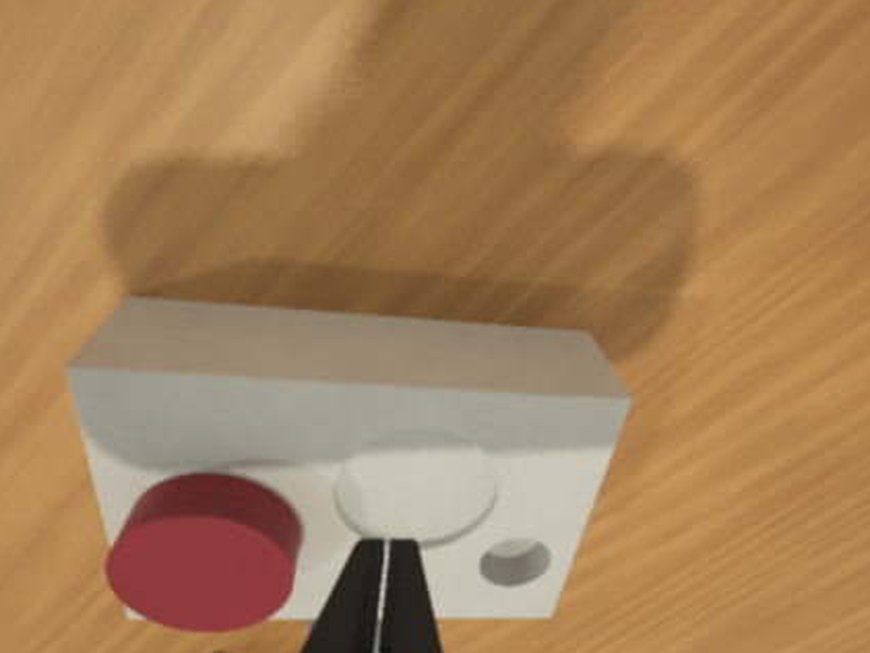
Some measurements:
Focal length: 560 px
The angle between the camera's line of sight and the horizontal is 61°.
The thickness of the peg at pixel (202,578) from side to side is 0.046 metres.
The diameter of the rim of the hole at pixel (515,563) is 0.023 metres.
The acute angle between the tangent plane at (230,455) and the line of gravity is 90°.
